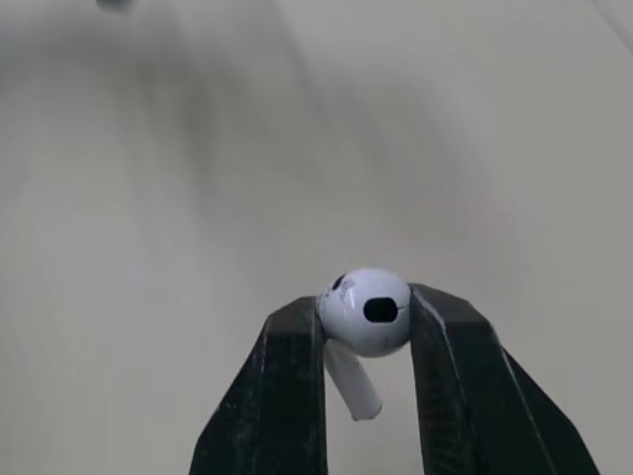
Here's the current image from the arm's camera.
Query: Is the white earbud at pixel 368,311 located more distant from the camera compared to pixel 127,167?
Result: no
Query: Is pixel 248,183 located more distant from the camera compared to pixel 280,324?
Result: yes
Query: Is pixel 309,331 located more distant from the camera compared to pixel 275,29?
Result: no
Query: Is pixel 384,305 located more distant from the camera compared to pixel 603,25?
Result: no
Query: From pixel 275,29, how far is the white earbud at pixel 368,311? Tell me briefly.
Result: The distance from pixel 275,29 to the white earbud at pixel 368,311 is 0.221 m.
